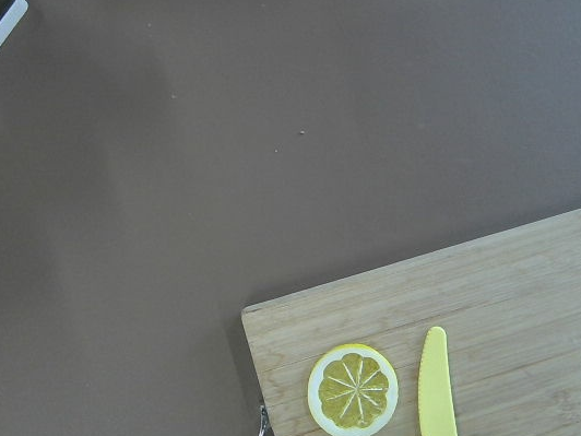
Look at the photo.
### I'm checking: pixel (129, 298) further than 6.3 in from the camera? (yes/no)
Yes.

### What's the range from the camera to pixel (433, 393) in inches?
13

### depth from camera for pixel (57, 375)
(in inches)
13

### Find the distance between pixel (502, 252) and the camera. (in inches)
13

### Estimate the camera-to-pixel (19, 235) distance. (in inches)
13

